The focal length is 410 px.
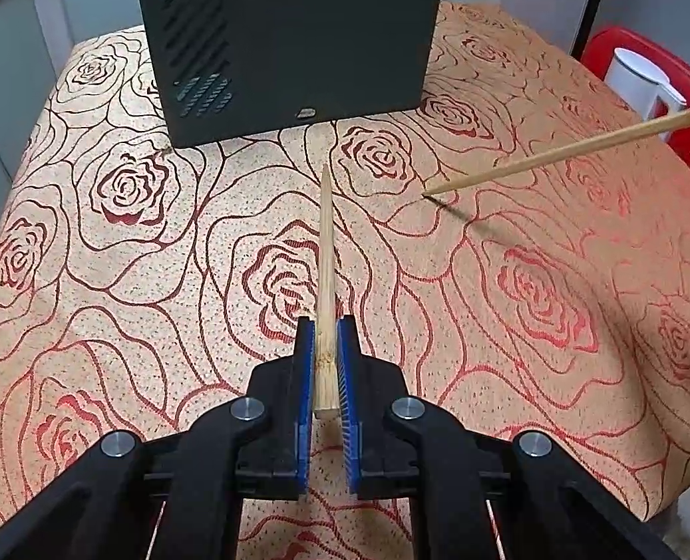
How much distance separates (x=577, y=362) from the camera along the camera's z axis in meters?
0.203

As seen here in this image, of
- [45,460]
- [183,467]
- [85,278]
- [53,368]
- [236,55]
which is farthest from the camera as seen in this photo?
[236,55]

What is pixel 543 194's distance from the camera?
277mm

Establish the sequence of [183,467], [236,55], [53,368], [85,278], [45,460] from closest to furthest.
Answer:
[183,467] < [45,460] < [53,368] < [85,278] < [236,55]

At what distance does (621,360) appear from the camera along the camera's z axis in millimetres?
204

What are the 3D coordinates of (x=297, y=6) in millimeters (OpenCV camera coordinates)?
(-28, -170, 214)

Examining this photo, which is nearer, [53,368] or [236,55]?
[53,368]

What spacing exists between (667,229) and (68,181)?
0.486 meters

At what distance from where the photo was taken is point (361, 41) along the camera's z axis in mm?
251

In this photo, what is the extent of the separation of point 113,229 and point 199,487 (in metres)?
0.220

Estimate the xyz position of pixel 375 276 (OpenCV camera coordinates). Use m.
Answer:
(0.017, -0.002, 0.227)

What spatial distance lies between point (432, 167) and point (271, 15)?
153 mm

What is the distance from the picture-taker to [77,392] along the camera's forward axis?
17.1 centimetres

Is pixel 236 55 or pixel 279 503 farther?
pixel 236 55

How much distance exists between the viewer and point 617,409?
0.613ft

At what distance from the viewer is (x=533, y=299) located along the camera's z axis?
225mm

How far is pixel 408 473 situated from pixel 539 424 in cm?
14.7

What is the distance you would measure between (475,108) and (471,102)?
0.011 m

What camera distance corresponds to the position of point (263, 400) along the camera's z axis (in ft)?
0.288

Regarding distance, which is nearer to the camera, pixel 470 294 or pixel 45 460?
pixel 45 460

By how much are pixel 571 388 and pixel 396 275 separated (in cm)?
11.9

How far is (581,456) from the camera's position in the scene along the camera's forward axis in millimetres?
173

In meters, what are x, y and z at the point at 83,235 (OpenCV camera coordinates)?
(-0.168, -0.025, 0.225)
